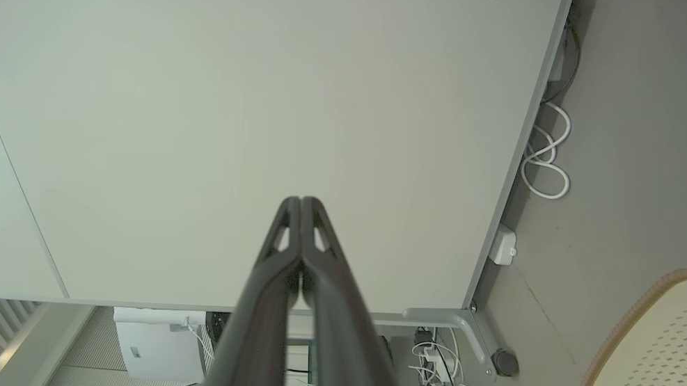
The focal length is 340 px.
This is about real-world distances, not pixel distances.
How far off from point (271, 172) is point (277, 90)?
0.187m

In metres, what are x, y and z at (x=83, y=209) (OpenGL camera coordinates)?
(-0.644, -0.042, -0.770)

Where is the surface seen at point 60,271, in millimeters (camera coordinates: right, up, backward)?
(-800, -224, -865)

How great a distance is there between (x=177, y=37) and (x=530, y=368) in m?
1.058

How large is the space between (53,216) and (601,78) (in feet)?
4.053

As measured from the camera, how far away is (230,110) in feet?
2.232

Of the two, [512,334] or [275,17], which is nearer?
[275,17]

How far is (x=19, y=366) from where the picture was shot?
190.9 cm

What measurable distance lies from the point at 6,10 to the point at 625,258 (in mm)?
1181

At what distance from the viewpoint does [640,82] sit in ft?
1.874

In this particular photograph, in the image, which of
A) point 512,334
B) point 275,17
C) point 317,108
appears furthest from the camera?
point 512,334

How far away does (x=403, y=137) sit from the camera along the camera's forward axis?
2.440 feet

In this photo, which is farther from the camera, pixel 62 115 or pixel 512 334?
pixel 512 334

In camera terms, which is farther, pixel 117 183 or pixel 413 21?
pixel 117 183

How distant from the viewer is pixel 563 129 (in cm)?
74.6

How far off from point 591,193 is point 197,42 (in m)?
0.791

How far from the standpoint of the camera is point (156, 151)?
712mm

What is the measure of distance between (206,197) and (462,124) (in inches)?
23.42

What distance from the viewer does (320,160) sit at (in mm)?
756

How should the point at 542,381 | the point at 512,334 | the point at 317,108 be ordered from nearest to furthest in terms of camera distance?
the point at 317,108
the point at 542,381
the point at 512,334

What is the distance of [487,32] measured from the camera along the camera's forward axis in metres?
0.650

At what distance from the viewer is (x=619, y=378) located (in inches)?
17.90

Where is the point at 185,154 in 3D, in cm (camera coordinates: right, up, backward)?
(-35.1, 8.6, -72.0)
